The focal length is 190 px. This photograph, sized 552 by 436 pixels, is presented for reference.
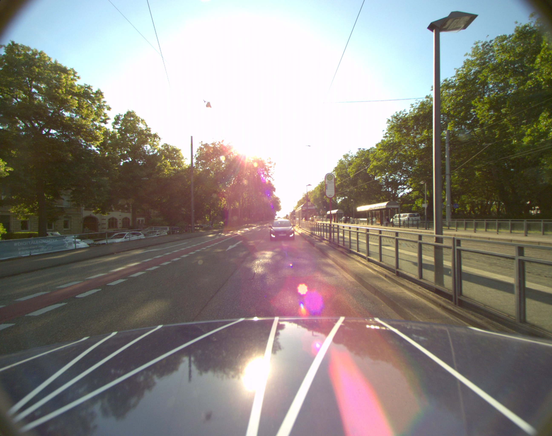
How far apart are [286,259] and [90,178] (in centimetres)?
2018

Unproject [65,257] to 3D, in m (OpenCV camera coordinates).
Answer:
(-10.42, 1.82, 9.53)

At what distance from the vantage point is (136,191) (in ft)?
84.1

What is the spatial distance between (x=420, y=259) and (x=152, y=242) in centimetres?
1707

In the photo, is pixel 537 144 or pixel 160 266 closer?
pixel 160 266

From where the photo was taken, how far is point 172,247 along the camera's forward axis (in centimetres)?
1306

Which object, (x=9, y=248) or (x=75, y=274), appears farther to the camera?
(x=9, y=248)

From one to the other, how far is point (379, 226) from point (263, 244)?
804 inches

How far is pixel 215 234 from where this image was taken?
73.6 feet

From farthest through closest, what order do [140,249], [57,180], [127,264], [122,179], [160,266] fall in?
[122,179] → [57,180] → [140,249] → [127,264] → [160,266]

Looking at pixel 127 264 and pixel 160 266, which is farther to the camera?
pixel 127 264

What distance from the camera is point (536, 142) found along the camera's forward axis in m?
16.0

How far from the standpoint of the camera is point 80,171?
1645 centimetres

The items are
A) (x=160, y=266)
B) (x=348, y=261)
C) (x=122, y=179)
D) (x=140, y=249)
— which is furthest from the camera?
(x=122, y=179)

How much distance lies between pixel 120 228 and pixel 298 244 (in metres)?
45.0

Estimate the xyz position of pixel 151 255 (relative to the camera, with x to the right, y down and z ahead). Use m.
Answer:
(-6.47, 1.83, 9.99)

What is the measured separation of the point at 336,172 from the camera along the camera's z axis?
2570 inches

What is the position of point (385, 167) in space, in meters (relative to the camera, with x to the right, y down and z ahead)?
(18.57, -8.99, 33.26)

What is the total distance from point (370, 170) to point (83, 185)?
125 feet

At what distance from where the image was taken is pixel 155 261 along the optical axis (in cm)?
842

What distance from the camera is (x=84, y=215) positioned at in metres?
33.7

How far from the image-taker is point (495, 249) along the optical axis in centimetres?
921

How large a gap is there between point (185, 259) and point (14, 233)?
27.3 m
